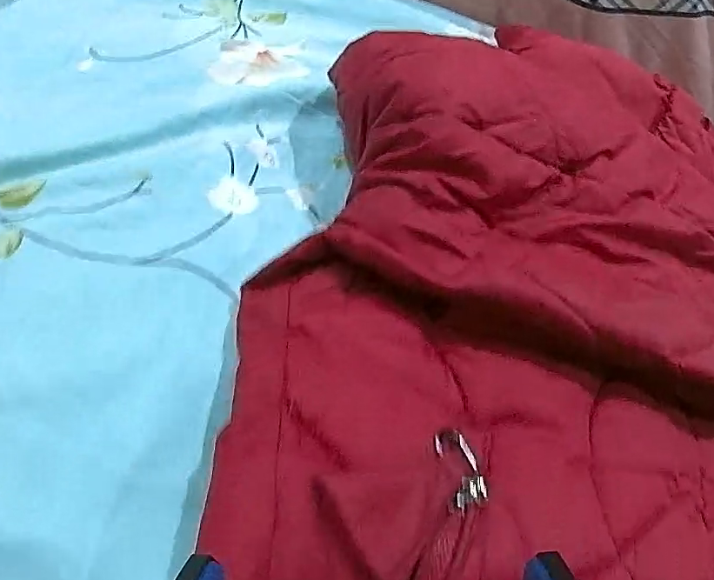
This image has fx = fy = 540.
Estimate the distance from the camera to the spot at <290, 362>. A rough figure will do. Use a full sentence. From where the picture was taken, the spot at <290, 362> is about 194 mm away.
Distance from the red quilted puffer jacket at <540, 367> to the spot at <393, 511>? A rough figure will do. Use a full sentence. As the crow flies, the spot at <393, 511> to the red quilted puffer jacket at <540, 367> is 106 mm.
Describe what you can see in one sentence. A red quilted, padded garment with a metal clip or zip pull on it lies partly folded on a light blue floral sheet, with a brownish cloth behind it and the tips of my gripper at the bottom edge.
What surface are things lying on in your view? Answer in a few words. A light blue floral sheet
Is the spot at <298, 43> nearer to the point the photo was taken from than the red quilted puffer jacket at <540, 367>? No
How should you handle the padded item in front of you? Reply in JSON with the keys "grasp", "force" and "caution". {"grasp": "pinch a fold or edge of the fabric", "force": "gentle but firm enough that the smooth fabric doesn't slip", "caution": "avoid snagging or pulling on the metal piece"}
